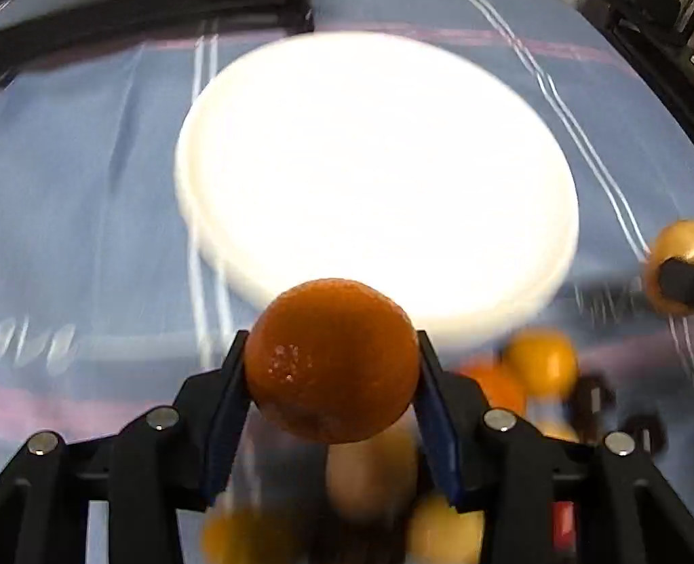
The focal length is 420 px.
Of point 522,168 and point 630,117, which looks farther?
point 630,117

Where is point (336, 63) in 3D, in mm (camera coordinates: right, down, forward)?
(-7, -168, 291)

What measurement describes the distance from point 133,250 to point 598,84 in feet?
1.511

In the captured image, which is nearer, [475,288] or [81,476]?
[81,476]

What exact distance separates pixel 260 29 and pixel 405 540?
1.340 feet

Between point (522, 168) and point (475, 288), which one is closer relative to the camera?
point (475, 288)

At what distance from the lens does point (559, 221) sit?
0.240m

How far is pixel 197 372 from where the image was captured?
0.197 metres

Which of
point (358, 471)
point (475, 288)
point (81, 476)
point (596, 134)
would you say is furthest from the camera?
point (596, 134)

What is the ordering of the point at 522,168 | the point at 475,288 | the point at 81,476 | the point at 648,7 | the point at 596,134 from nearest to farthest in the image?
the point at 81,476, the point at 475,288, the point at 522,168, the point at 596,134, the point at 648,7

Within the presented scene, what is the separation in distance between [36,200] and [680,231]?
0.365 meters

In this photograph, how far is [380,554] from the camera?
0.502 feet

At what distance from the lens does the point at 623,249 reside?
265mm

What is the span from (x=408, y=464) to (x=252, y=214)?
159 mm

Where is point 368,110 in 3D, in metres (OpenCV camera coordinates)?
(0.016, -0.125, 0.287)

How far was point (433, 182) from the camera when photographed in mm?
267

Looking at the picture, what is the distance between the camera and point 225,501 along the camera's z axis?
0.171 m

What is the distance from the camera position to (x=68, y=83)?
270 millimetres

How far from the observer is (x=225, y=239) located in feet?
0.665

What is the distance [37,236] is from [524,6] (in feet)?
1.868

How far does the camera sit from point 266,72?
26.9 cm

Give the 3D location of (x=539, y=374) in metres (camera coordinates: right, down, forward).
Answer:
(0.098, 0.050, 0.195)

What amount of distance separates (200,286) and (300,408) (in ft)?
0.467
